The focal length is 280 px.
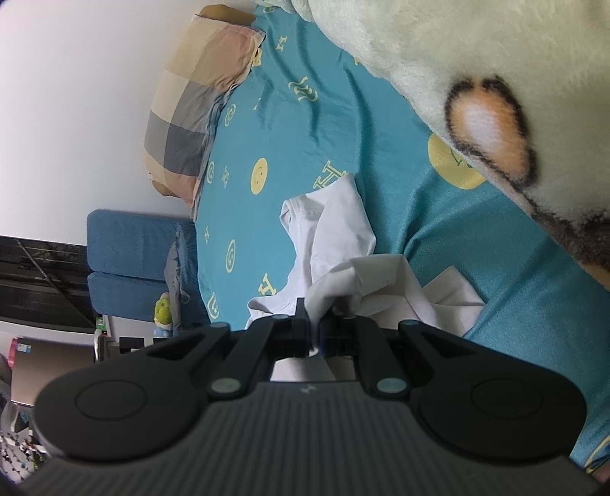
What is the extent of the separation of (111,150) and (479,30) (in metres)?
1.402

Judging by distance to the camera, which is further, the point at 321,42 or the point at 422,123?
the point at 321,42

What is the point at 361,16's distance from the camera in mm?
115

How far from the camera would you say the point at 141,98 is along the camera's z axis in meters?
0.955

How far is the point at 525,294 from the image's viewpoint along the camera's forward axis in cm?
14.8

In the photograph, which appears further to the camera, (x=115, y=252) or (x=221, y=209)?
(x=115, y=252)

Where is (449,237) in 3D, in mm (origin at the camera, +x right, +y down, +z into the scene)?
(110, 0, 204)

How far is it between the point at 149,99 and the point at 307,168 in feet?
3.376

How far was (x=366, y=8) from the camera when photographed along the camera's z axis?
0.107m

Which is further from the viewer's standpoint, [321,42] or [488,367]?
[321,42]

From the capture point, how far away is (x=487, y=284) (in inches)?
6.76

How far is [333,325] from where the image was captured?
102 millimetres

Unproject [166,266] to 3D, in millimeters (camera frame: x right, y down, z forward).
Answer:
(-747, 154, 1341)

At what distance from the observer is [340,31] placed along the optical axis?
147 mm

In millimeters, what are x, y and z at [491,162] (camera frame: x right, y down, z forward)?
(72, -29, 93)

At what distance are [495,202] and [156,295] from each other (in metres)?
1.622

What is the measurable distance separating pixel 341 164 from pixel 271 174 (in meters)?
0.178

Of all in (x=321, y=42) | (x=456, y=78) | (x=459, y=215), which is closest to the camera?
(x=456, y=78)

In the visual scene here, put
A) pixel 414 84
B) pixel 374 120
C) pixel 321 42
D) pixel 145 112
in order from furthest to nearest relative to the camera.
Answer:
pixel 145 112
pixel 321 42
pixel 374 120
pixel 414 84

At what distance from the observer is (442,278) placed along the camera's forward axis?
0.647ft

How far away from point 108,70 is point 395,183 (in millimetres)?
1260

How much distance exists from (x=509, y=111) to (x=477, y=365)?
0.079 m

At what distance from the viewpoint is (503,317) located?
15.8 centimetres
